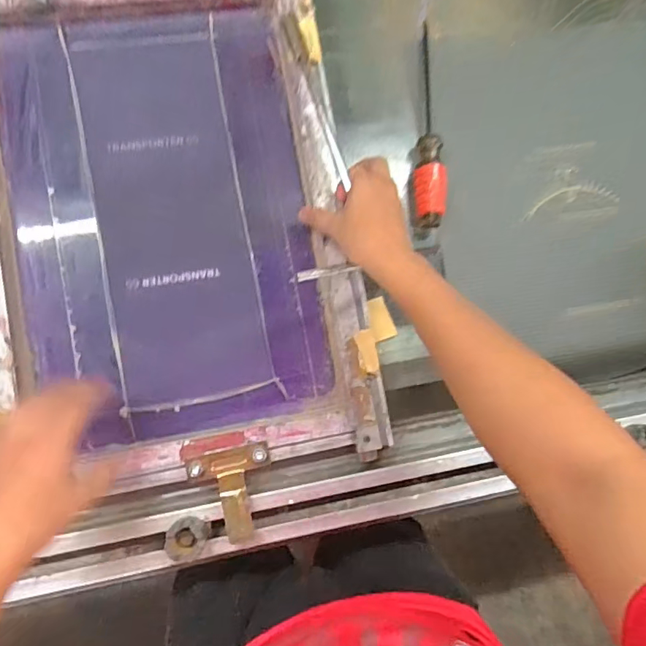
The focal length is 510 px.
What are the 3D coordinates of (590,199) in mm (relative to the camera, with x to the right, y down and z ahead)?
(319, -147, 606)

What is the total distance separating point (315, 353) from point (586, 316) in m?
0.34

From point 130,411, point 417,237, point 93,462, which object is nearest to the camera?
point 93,462

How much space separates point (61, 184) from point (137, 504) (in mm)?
342

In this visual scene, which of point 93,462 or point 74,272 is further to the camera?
point 74,272

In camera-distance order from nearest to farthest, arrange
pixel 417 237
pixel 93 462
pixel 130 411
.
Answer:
pixel 93 462, pixel 130 411, pixel 417 237

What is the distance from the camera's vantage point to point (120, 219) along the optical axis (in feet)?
1.80

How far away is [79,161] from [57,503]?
35.4 cm

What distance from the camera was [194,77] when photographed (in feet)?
1.86

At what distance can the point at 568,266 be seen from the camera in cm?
62.0

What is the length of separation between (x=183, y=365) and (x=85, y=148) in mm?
256

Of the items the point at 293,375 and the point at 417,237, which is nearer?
the point at 293,375

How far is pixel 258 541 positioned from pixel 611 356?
46.7cm

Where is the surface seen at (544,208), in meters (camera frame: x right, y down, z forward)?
(0.266, -0.137, 0.609)

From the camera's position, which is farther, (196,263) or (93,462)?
(196,263)

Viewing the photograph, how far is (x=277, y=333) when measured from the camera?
56.2 centimetres

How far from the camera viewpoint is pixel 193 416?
1.777ft

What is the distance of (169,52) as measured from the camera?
1.844ft

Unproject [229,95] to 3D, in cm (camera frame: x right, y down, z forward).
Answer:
(-10.6, -25.6, 57.3)

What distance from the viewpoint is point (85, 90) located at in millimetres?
546

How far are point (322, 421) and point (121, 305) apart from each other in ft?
0.81

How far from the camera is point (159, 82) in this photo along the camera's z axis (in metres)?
0.56

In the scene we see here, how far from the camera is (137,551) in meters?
0.52
